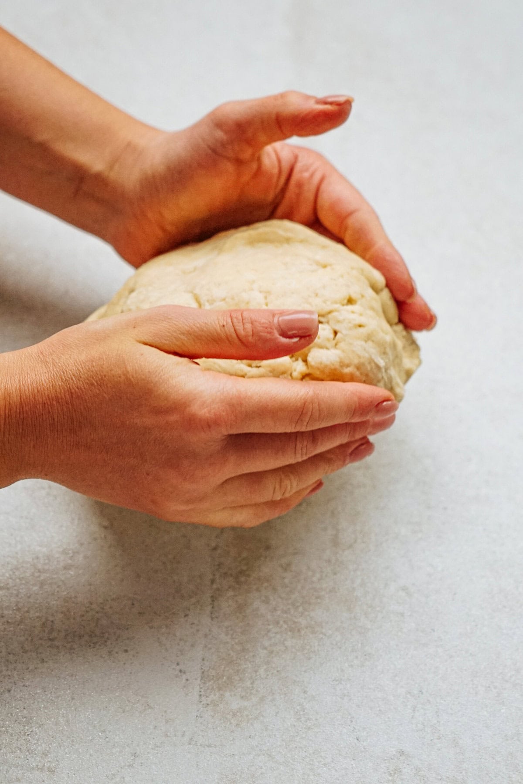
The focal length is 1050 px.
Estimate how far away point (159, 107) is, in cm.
66.3
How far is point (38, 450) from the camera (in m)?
0.434
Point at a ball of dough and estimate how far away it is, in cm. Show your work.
Pixel: (287, 286)
Opposite edges: (151, 260), (416, 345)
Apparent span = sqrt((416 - 151)^2 + (345 - 260)^2) = 278 px
Actual span: about 12.5 cm
Depth = focal length * actual span / apparent span = 1050 * 12.5 / 278 = 47.2 cm
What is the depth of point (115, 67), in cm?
67.9
